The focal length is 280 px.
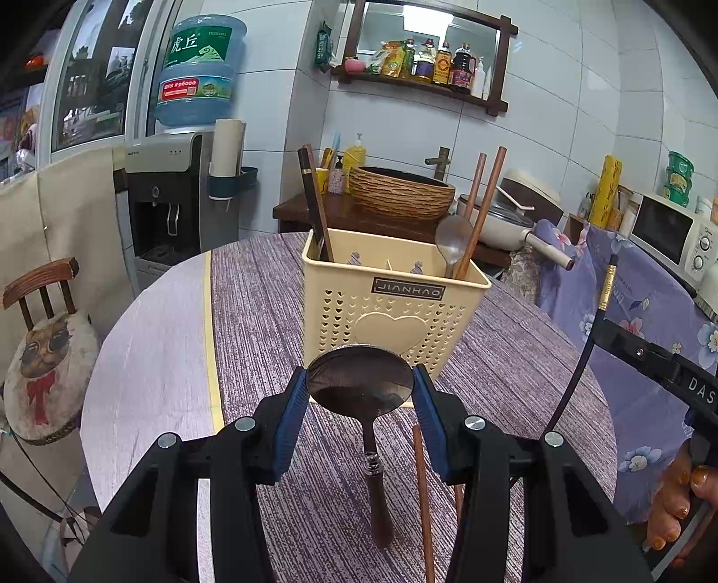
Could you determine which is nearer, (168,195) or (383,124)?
(168,195)

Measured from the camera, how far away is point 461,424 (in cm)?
7.4

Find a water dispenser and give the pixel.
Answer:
(180,189)

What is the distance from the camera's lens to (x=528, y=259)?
783 mm

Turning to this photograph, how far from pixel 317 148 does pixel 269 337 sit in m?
1.045

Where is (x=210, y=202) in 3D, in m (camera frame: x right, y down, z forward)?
(-0.444, -0.292, 0.695)

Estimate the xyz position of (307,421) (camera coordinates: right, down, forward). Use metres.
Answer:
(-0.049, 0.113, 0.238)

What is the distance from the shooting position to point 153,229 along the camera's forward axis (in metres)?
0.699

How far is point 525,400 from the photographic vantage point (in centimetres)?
29.5

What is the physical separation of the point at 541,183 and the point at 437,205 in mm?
531

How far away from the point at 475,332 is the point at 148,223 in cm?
98.0

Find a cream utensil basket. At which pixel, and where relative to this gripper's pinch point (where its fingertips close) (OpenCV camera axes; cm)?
(391, 310), offset (2.3, -2.8, 6.8)

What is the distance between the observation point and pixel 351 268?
6.92 inches

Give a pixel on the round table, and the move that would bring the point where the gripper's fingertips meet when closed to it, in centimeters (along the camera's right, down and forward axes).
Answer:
[148,359], offset (-24.6, 3.3, 11.6)

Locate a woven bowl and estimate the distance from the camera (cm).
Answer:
(400, 193), 77.5 cm

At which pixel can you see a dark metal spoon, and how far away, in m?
(360,381), 0.108 m

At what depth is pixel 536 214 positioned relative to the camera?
856 mm

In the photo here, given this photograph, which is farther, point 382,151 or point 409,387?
point 382,151

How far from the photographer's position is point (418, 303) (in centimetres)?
19.7

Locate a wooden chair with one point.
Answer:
(41,287)

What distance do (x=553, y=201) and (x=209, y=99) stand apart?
1.289m

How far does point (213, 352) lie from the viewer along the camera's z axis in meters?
0.283

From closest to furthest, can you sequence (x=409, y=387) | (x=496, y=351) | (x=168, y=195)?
(x=409, y=387) < (x=496, y=351) < (x=168, y=195)
